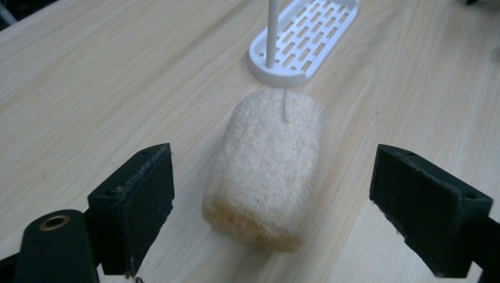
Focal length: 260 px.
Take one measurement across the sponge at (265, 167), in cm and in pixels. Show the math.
Actual size ~ 5.5 cm
Endpoints: (215, 158), (313, 176)
Apparent size = sqrt((313 - 215)**2 + (176 - 158)**2) = 100 px
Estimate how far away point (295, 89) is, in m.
0.24
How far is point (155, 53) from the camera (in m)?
0.27
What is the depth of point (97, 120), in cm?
22.2
